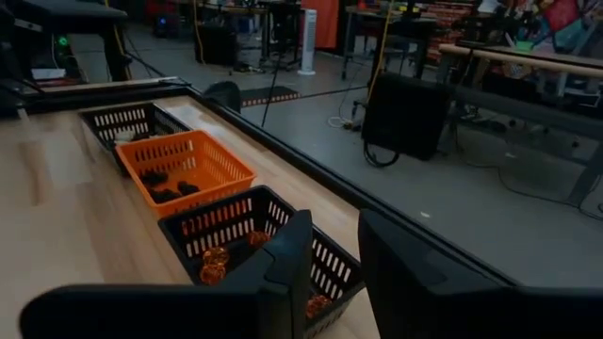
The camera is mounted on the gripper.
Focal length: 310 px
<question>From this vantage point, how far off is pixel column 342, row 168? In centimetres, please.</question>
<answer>222cm</answer>
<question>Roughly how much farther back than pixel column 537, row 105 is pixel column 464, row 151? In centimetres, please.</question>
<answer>60cm</answer>
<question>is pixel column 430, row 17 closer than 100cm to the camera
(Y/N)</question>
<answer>N</answer>
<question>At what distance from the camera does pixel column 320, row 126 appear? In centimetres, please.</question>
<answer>288cm</answer>
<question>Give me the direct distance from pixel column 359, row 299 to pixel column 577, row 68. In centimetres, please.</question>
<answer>247cm</answer>
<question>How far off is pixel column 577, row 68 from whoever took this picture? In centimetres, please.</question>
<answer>192cm</answer>
